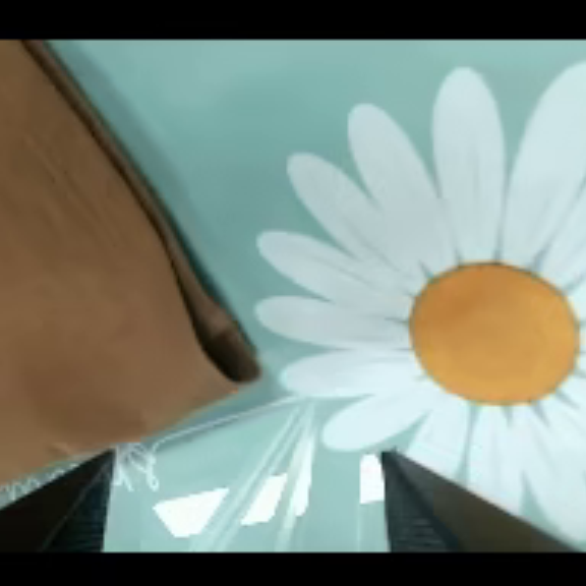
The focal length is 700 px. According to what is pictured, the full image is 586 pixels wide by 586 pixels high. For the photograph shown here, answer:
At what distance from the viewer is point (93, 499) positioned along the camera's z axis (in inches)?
6.55

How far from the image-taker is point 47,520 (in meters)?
0.140

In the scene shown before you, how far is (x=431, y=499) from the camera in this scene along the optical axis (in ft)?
0.524

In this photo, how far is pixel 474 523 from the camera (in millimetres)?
145

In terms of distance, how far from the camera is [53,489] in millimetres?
157
